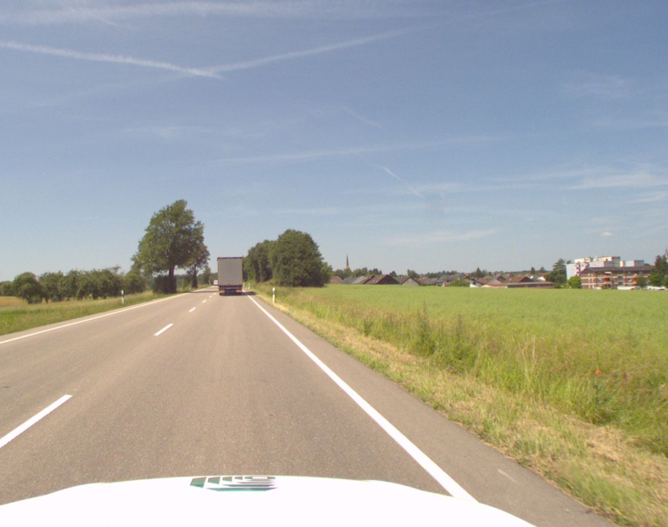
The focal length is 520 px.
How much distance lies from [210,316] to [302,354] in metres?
12.3

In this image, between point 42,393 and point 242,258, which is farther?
point 242,258

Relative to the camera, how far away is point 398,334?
14.9m

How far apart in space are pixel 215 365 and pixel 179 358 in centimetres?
131

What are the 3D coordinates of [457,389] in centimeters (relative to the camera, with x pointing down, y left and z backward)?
(174, -162, -778)

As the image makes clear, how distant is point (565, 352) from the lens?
10.5m

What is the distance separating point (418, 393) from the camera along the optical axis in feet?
23.6

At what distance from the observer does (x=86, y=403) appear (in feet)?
19.7

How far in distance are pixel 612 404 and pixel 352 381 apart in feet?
10.6

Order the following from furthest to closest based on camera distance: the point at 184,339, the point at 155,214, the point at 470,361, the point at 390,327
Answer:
the point at 155,214 → the point at 390,327 → the point at 184,339 → the point at 470,361

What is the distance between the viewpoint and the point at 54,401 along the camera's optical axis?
6069mm

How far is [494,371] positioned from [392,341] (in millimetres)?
5584

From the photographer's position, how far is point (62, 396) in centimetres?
636

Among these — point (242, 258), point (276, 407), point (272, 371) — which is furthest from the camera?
point (242, 258)

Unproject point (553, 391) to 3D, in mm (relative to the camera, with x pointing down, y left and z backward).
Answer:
(1761, -2915, -7993)

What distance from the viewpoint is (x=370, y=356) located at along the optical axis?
406 inches

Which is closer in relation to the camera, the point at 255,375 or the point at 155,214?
the point at 255,375

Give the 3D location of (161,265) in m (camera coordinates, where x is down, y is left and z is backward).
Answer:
(0.25, 24.30, -69.89)

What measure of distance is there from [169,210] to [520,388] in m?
70.1

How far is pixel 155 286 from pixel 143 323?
2297 inches

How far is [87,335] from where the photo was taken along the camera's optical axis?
14.2 m

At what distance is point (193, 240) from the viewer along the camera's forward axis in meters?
74.6

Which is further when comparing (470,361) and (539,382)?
(470,361)
